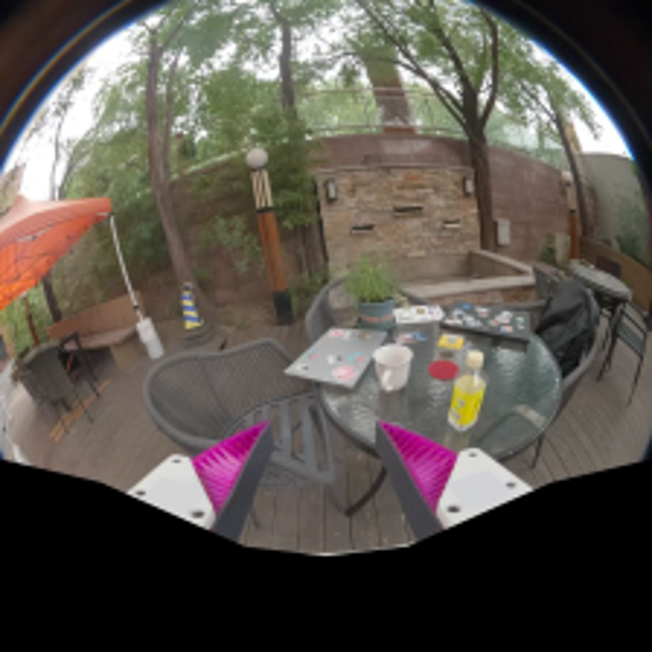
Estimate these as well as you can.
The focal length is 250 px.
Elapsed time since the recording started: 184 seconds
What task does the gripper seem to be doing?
Approaching items on a patio table
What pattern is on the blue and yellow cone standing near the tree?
Stripes
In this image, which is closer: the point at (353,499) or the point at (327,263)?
The point at (353,499)
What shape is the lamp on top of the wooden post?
Round, like a ball
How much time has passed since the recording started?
184 seconds
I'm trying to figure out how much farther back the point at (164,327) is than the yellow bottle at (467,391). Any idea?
297 centimetres
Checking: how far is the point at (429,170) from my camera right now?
304 centimetres
